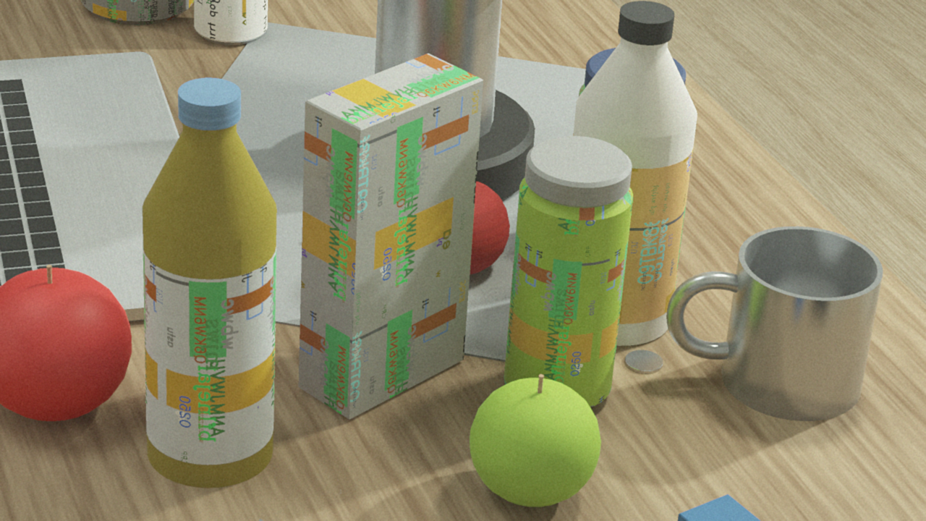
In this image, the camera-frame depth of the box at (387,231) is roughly 1.13 m.
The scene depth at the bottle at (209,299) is 1.06 m.
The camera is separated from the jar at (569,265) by 1.13 m.
